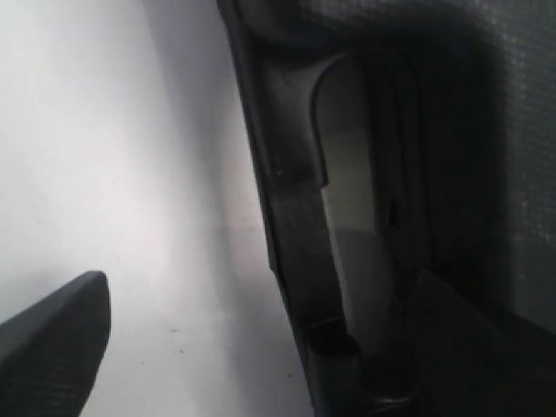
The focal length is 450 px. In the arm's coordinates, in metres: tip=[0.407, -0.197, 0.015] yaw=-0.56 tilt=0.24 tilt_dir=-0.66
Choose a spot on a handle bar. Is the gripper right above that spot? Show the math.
Handle bar: at (290, 221)
Going straight down, the gripper lands at: (241, 256)
Error right in the picture ≈ 0.005 m
Error up in the picture ≈ 0.027 m
Picture right, in the arm's axes = (cos(yaw), sin(yaw)) = (cos(-0.56), sin(-0.56)) = (0.847, -0.531)
Picture up, in the arm's axes = (-sin(yaw), cos(yaw)) = (0.531, 0.847)
Move = error right * picture right + error up * picture up = 0.005 * (0.847, -0.531) + 0.027 * (0.531, 0.847) = (0.019, 0.020) m
Goal = tip + move = (0.407, -0.197) + (0.019, 0.020) = (0.426, -0.177) m
Distance to move = sqrt(0.019^2 + 0.020^2) = 0.028 m
Lined up (within 0.02 m)? 0.028 >= 0.02, so no
